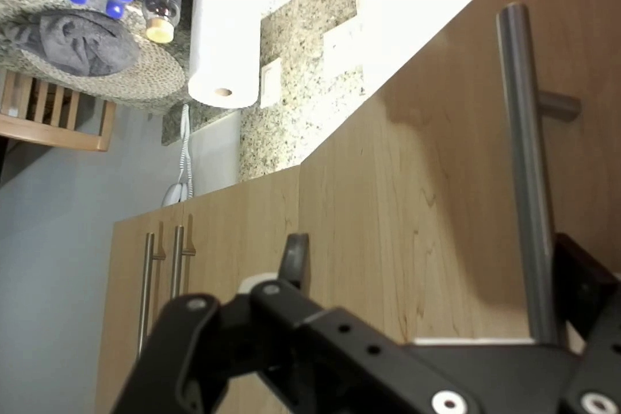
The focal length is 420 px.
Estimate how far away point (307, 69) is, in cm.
98.9
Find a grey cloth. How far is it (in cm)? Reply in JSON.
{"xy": [81, 43], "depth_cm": 94.6}
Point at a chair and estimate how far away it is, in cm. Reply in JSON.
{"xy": [39, 130], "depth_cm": 143.0}
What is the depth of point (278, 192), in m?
0.53
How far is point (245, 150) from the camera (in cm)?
110.8
